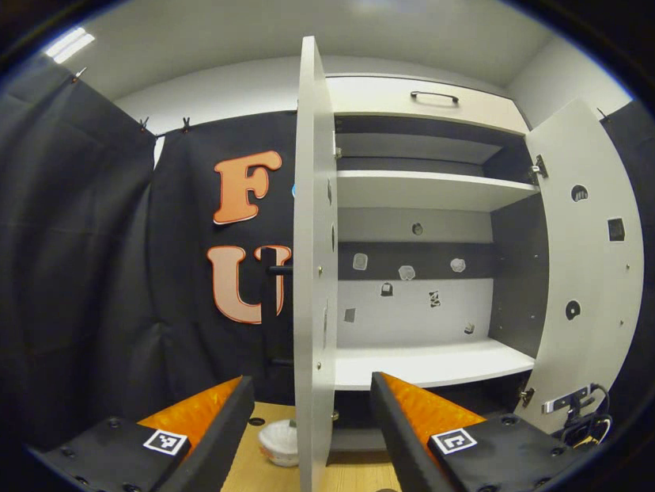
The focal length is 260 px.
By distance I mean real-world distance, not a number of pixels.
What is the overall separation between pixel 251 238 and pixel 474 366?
846 mm

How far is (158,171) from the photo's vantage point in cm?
95.9

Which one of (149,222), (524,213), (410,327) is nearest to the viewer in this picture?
(524,213)

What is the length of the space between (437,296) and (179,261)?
950 mm

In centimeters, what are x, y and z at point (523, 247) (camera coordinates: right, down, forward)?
(48.7, -0.7, 49.1)

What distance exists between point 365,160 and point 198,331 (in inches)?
37.58

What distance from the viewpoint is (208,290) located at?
2.965 feet

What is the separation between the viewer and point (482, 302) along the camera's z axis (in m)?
0.649

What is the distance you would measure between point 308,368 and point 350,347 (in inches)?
19.40

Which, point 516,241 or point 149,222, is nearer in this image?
point 516,241

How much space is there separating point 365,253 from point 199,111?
129.5 centimetres

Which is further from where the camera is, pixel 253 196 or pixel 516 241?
pixel 253 196

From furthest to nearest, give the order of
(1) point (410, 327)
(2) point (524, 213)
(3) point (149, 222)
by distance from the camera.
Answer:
(3) point (149, 222) > (1) point (410, 327) > (2) point (524, 213)

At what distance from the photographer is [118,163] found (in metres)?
0.724

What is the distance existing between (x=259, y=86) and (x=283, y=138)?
59.1 centimetres

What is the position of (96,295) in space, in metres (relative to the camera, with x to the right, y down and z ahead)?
(-0.761, 0.169, 0.558)

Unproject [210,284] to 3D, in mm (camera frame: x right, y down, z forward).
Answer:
(-460, 168, 906)

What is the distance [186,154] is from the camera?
1001mm

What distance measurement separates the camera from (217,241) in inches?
36.40

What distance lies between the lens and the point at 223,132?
3.312 feet

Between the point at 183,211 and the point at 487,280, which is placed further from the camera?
the point at 183,211

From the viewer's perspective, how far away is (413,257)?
665 millimetres

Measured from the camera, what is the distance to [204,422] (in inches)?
3.12
